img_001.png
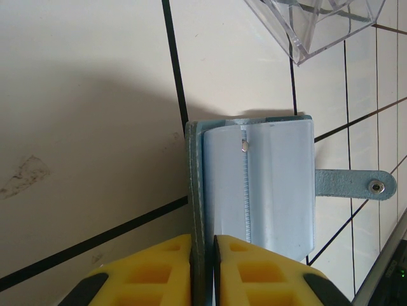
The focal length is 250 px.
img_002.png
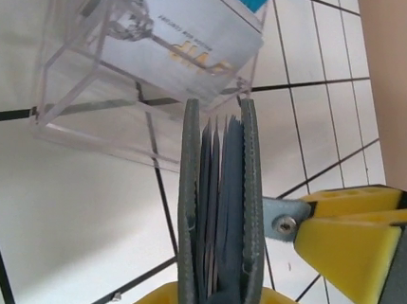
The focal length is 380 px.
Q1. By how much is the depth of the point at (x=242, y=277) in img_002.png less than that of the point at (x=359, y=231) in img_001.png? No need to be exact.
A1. 0.22 m

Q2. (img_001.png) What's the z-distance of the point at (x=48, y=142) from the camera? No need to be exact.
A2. 0.08 m

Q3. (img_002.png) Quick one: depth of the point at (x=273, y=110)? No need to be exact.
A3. 0.35 m

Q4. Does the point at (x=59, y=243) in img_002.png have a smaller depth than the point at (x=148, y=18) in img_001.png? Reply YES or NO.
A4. NO

